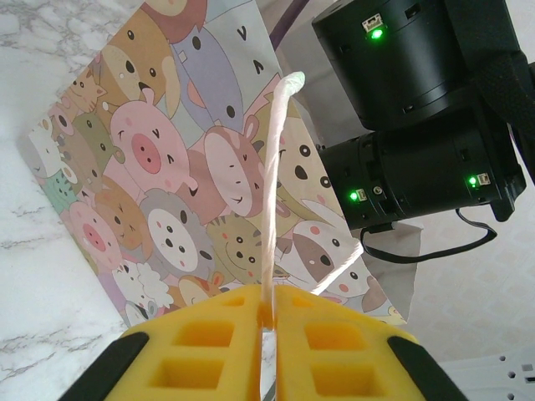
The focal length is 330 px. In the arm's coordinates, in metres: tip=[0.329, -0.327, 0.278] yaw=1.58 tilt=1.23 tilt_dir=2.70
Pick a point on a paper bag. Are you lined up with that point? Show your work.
Paper bag: at (168, 167)
Spot straight below the gripper: left of the image
Error right in the image ≈ 0.011 m
Error up in the image ≈ 0.089 m
Image right, in the arm's axes = (cos(yaw), sin(yaw)) = (cos(1.58), sin(1.58)) = (-0.009, 1.000)
Image up, in the arm's axes = (-sin(yaw), cos(yaw)) = (-1.000, -0.009)
Move = error right × image right + error up × image up = 0.011 × (-0.009, 1.000) + 0.089 × (-1.000, -0.009) = (-0.089, 0.010) m
Goal = tip + move = (0.329, -0.327) + (-0.089, 0.010) = (0.240, -0.317) m
Distance to move = √((-0.089)² + 0.010²) = 0.090 m
Lined up (within 0.02 m)? 0.090 ≥ 0.02, so no
